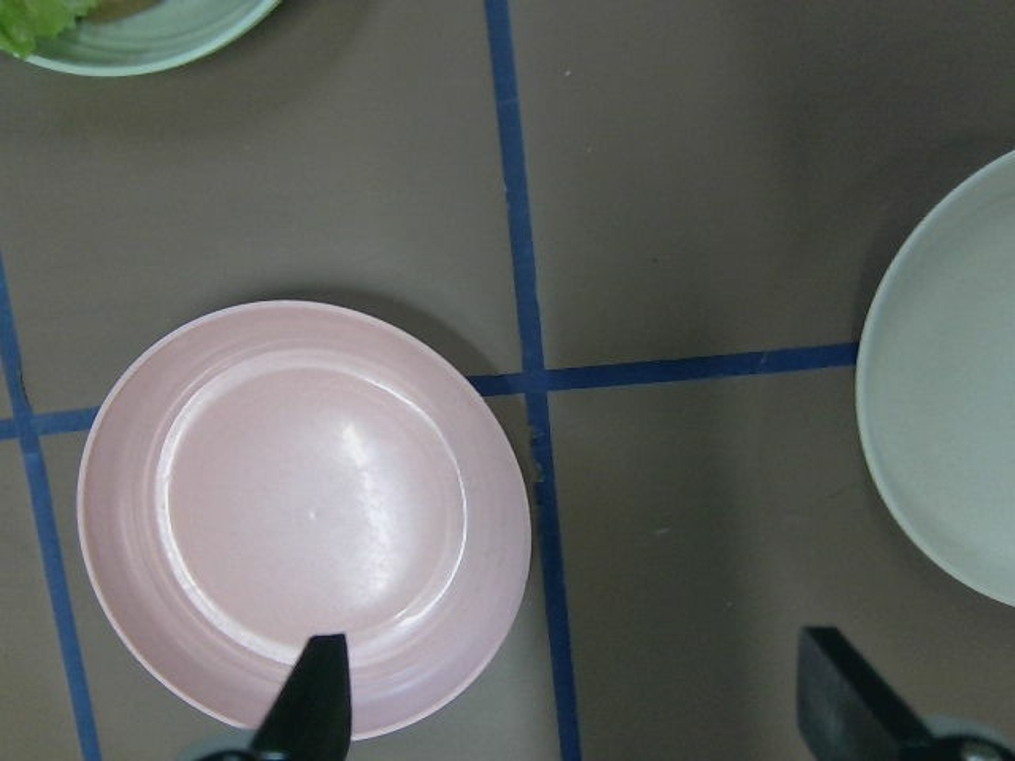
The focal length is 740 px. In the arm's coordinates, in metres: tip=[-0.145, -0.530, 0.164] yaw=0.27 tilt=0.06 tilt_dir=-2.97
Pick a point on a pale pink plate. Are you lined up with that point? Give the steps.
Pale pink plate: at (297, 476)
Going straight down, the gripper lands at: (564, 467)
Gap right in the picture ≈ -0.124 m
Gap up in the picture ≈ -0.002 m
Picture right, in the arm's axes = (cos(yaw), sin(yaw)) = (cos(0.27), sin(0.27)) = (0.964, 0.267)
Picture up, in the arm's axes = (-sin(yaw), cos(yaw)) = (-0.267, 0.964)
Move = gap right * picture right + gap up * picture up = -0.124 * (0.964, 0.267) + (-0.002) * (-0.267, 0.964) = (-0.119, -0.035) m
New position = tip + move = (-0.145, -0.530) + (-0.119, -0.035) = (-0.264, -0.565) m
Distance to move = sqrt((-0.119)^2 + (-0.035)^2) = 0.124 m
Lined up (within 0.02 m)? 0.124 >= 0.02, so no
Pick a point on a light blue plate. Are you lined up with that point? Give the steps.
Light blue plate: at (175, 32)
Going straight down, the gripper lands at: (564, 467)
Gap right in the picture ≈ -0.160 m
Gap up in the picture ≈ 0.191 m
Picture right, in the arm's axes = (cos(yaw), sin(yaw)) = (cos(0.27), sin(0.27)) = (0.964, 0.267)
Picture up, in the arm's axes = (-sin(yaw), cos(yaw)) = (-0.267, 0.964)
Move = gap right * picture right + gap up * picture up = -0.160 * (0.964, 0.267) + 0.191 * (-0.267, 0.964) = (-0.205, 0.141) m
New position = tip + move = (-0.145, -0.530) + (-0.205, 0.141) = (-0.350, -0.389) m
Distance to move = sqrt((-0.205)^2 + 0.141^2) = 0.249 m
Lined up (within 0.02 m)? 0.249 >= 0.02, so no
